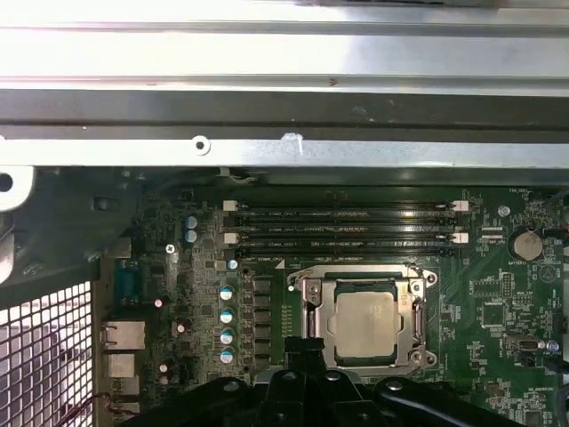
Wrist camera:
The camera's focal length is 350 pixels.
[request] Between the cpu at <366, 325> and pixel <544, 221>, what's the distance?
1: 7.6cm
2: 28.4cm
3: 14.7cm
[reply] 3: 14.7cm
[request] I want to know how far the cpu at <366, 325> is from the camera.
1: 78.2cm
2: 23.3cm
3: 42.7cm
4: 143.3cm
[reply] 2: 23.3cm
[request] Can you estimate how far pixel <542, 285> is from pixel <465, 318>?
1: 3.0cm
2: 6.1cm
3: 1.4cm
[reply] 2: 6.1cm
